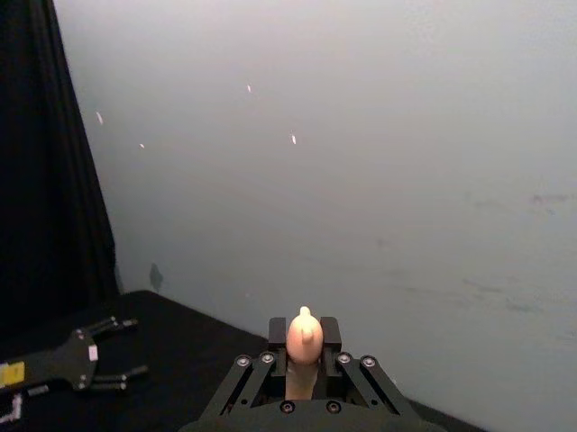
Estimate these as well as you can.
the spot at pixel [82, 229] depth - 940 mm
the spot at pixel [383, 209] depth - 453 mm
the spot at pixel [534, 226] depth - 351 mm
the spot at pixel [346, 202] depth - 485 mm
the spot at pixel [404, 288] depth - 458 mm
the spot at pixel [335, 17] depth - 435 mm
